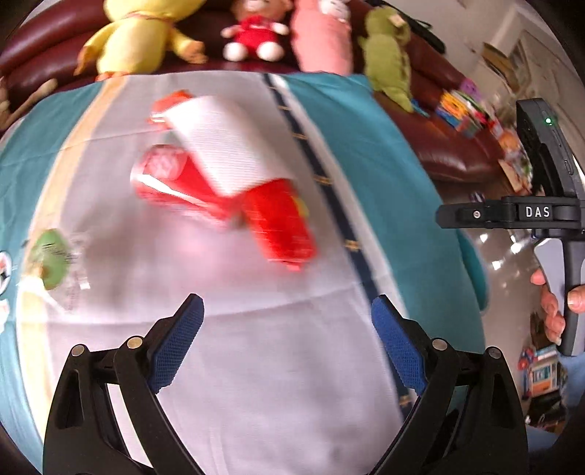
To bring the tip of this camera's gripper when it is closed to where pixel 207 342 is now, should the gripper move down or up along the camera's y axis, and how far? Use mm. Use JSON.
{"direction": "down", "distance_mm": 45}

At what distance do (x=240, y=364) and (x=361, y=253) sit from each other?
16.3 centimetres

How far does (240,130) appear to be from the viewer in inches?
7.13

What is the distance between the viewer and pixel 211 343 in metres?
0.150

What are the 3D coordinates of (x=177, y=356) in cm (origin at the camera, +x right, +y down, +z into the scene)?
(-4.5, 4.9, 7.6)

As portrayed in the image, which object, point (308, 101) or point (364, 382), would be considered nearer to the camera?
point (364, 382)

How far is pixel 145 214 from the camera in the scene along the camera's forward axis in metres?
0.182

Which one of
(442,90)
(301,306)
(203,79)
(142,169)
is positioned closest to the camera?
(142,169)

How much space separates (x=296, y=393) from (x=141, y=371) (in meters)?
0.135

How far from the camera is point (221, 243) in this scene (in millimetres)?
192

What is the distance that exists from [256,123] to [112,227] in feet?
0.787

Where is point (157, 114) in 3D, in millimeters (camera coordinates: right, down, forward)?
(-169, -162, 226)

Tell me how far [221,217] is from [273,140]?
0.573 ft

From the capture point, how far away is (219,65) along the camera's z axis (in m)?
0.494

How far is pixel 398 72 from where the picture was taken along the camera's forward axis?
63.0cm

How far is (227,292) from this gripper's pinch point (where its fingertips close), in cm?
6.4

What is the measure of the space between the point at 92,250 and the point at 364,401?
283 millimetres

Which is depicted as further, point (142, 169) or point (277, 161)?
point (277, 161)

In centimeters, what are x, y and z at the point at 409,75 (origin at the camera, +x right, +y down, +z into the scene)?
(51.4, -67.6, 64.4)

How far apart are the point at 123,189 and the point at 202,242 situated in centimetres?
11.1

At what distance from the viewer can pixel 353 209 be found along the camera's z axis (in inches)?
10.32

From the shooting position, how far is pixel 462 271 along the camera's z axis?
0.271 metres

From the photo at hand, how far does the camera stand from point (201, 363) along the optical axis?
0.458ft

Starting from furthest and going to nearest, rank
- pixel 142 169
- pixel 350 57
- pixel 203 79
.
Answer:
pixel 350 57 → pixel 203 79 → pixel 142 169

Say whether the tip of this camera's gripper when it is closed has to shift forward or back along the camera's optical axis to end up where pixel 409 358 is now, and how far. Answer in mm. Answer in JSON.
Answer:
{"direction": "back", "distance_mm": 65}

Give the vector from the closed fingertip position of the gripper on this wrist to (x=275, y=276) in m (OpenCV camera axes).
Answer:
(-0.009, -0.002, 0.062)
